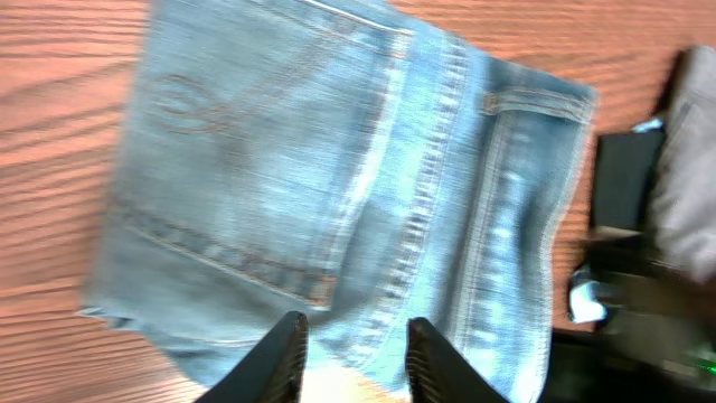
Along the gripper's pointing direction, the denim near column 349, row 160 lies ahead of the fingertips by 15.8 centimeters.
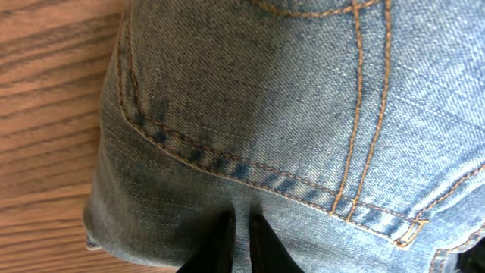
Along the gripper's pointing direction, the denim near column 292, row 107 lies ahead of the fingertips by 1.7 centimeters.
